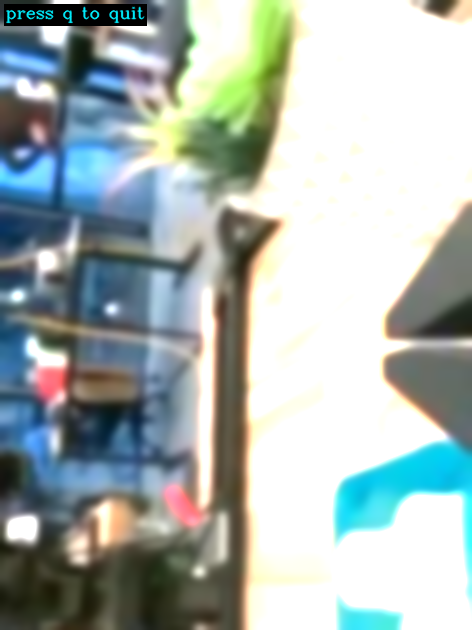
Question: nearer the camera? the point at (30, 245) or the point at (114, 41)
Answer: It looks like the point at (114, 41) is nearer.

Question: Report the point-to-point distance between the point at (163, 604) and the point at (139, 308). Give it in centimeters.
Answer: About 479.1 centimetres, straight-line.

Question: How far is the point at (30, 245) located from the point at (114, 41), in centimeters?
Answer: My estimate is 164.3 centimetres.

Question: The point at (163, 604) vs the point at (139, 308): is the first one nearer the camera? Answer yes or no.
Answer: Yes.

